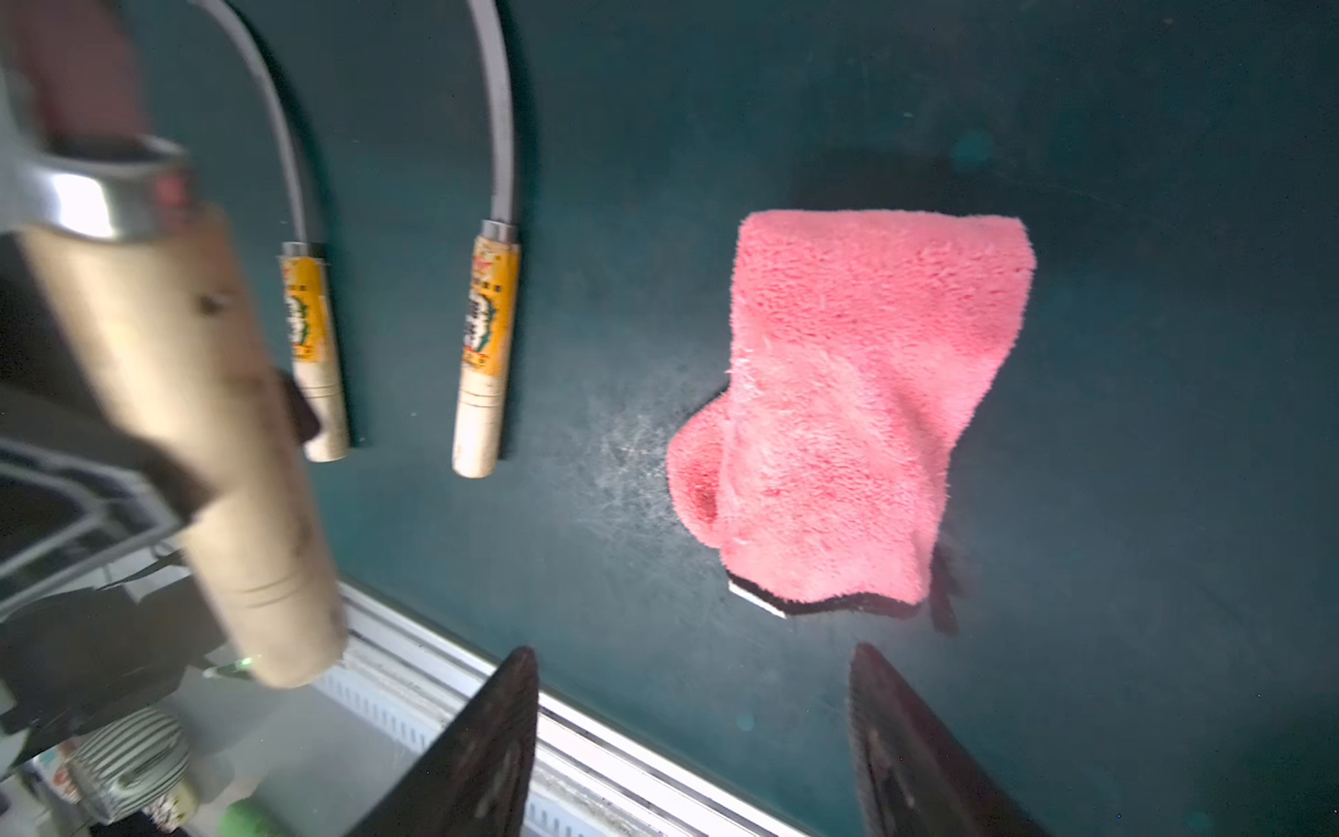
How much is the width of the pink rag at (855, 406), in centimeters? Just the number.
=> 7.8
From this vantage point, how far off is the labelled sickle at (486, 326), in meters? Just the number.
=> 0.247
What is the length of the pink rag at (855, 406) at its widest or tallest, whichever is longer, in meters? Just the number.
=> 0.142
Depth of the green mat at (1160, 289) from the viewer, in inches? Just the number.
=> 6.5
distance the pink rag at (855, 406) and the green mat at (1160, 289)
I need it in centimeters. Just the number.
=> 11.9
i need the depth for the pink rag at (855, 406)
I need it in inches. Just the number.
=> 5.9
